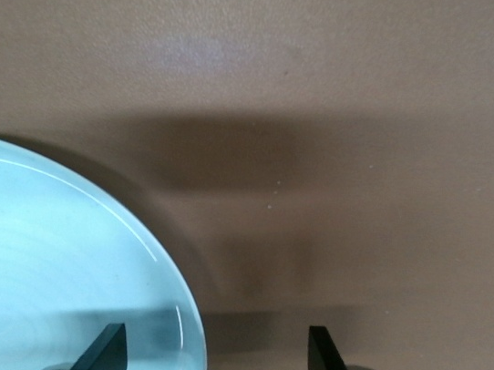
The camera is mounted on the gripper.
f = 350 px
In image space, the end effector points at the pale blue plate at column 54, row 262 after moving up.
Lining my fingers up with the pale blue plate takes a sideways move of 0.070 m to the left.
